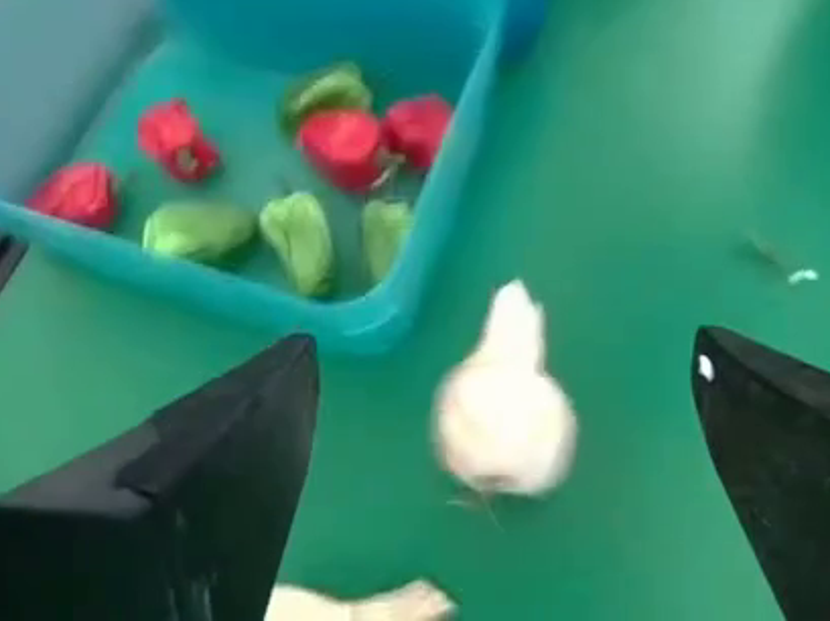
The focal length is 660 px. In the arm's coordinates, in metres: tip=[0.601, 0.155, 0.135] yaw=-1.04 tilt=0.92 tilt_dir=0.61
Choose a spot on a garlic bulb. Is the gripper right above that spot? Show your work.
Garlic bulb: pixel (504, 415)
Spot straight below the gripper: (500, 506)
Gap right in the image ≈ 0.003 m
Gap up in the image ≈ 0.024 m
Image right, in the arm's axes = (cos(yaw), sin(yaw)) = (cos(-1.04), sin(-1.04)) = (0.506, -0.862)
Image up, in the arm's axes = (-sin(yaw), cos(yaw)) = (0.862, 0.506)
Move = gap right × image right + gap up × image up = 0.003 × (0.506, -0.862) + 0.024 × (0.862, 0.506) = (0.022, 0.010) m
New position = tip + move = (0.601, 0.155) + (0.022, 0.010) = (0.623, 0.165) m
Distance to move = √(0.022² + 0.010²) = 0.024 m
Lined up (within 0.02 m)? 0.024 ≥ 0.02, so no
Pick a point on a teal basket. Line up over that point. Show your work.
Teal basket: pixel (149, 11)
Spot straight below the gripper: (500, 506)
Gap right in the image ≈ -0.144 m
Gap up in the image ≈ 0.202 m
Image right, in the arm's axes = (cos(yaw), sin(yaw)) = (cos(-1.04), sin(-1.04)) = (0.506, -0.862)
Image up, in the arm's axes = (-sin(yaw), cos(yaw)) = (0.862, 0.506)
Move = gap right × image right + gap up × image up = -0.144 × (0.506, -0.862) + 0.202 × (0.862, 0.506) = (0.101, 0.226) m
New position = tip + move = (0.601, 0.155) + (0.101, 0.226) = (0.702, 0.381) m
Distance to move = √(0.101² + 0.226²) = 0.248 m
Lined up before moving (within 0.02 m)? 0.248 ≥ 0.02, so no
